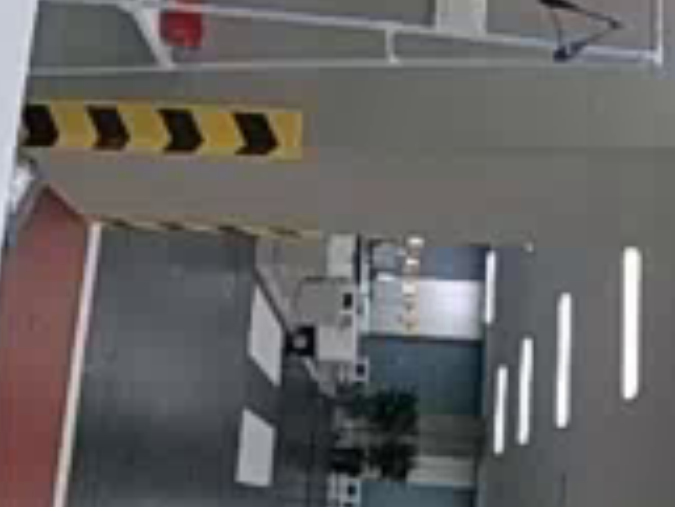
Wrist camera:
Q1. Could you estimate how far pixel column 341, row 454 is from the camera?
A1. 13.34 m

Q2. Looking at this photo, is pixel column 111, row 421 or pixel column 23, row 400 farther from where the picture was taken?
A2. pixel column 111, row 421

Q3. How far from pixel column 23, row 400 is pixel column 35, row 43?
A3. 1.09 m

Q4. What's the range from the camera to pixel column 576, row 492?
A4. 7.71 m

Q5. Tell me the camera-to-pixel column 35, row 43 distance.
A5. 2.30 m

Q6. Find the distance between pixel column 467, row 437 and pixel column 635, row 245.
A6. 10.88 m

